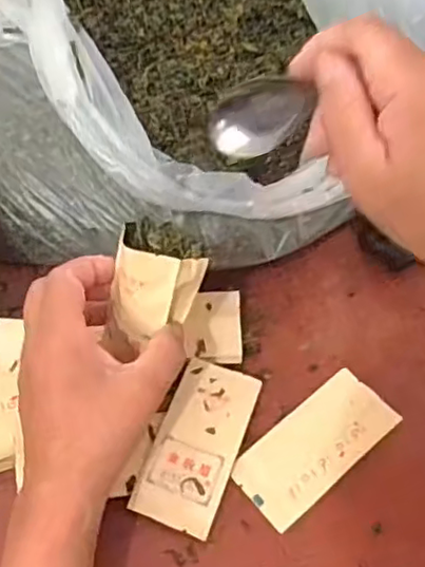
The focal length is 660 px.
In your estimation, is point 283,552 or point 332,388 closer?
point 283,552

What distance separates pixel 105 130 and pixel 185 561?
0.269m

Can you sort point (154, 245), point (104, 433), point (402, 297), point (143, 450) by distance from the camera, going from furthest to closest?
1. point (402, 297)
2. point (143, 450)
3. point (154, 245)
4. point (104, 433)

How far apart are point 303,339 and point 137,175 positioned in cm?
17.4

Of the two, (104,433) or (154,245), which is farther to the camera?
(154,245)

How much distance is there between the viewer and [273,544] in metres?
0.397

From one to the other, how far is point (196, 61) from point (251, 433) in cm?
28.3

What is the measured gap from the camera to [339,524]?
0.407 m

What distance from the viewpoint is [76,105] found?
42.2 centimetres

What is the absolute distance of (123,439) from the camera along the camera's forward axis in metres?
0.329

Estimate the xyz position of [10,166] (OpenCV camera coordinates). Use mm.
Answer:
(-144, -83, 467)

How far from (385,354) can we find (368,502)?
0.376 ft

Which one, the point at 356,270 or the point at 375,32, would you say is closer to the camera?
the point at 375,32

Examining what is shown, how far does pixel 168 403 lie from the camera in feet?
1.412

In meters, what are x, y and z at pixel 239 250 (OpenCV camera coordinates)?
(0.018, -0.022, 0.450)

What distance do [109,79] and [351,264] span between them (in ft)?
0.756

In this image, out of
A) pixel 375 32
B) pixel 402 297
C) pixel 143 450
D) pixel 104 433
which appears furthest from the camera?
pixel 402 297

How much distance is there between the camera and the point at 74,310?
1.165 feet

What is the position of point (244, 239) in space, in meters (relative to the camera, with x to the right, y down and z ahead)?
(0.021, -0.030, 0.449)

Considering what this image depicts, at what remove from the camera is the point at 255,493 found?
41.0cm

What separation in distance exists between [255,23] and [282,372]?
289 millimetres

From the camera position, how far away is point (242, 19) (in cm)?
55.2

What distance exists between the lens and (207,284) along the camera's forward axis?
49.3cm
